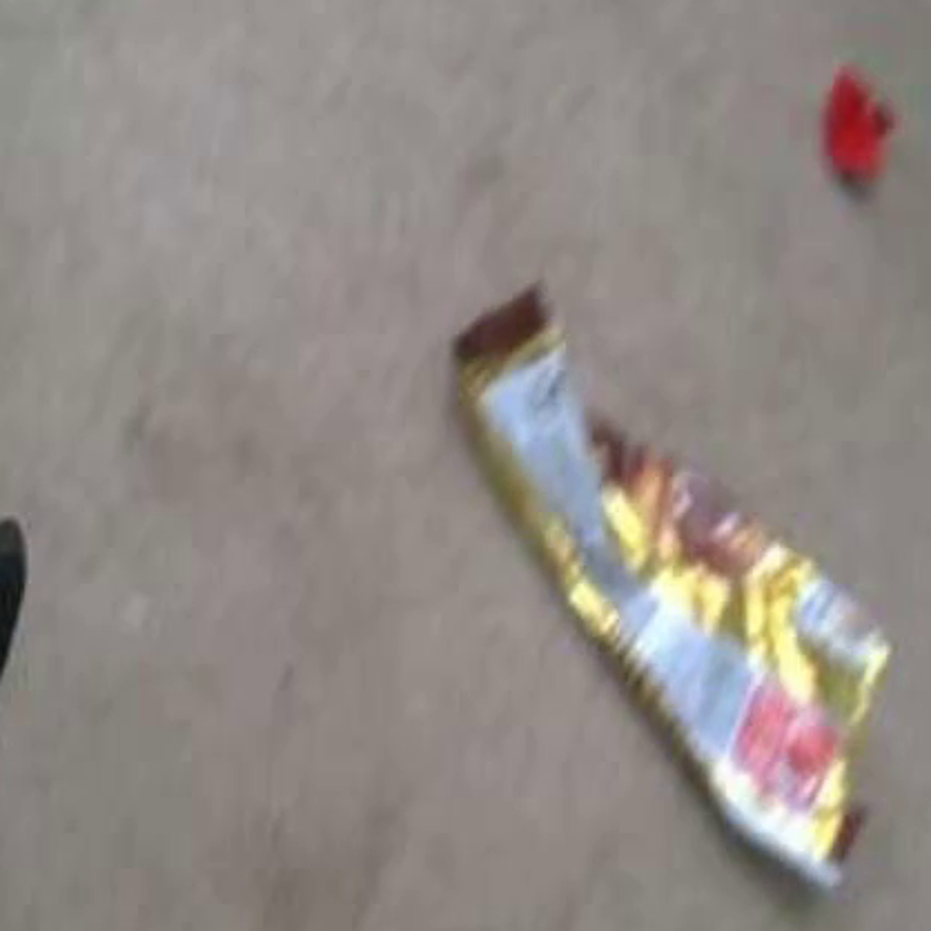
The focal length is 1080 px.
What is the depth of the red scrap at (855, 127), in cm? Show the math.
True size: about 5.7 cm
Opposite edges: (842, 176), (868, 86)
Size in pixels = sqrt((868 - 842)^2 + (176 - 86)^2) = 94 px
Depth = focal length * true size / size in pixels = 1080 * 5.7 / 94 = 65.5 cm
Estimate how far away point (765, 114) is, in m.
0.620
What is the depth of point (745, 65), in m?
0.632
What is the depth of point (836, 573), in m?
0.495
